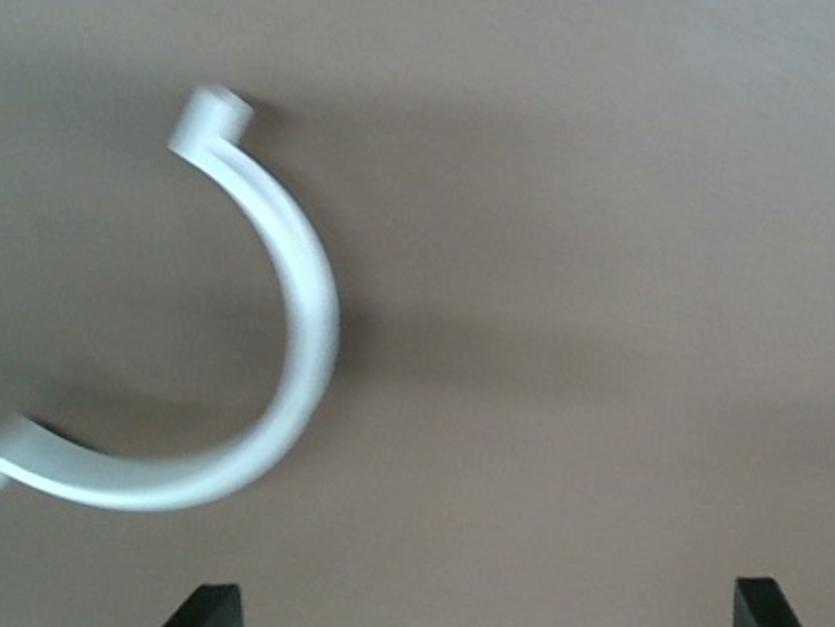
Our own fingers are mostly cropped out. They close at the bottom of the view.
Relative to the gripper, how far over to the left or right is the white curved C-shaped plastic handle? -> left 20.8 centimetres
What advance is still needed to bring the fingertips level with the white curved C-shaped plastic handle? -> 17.7 centimetres
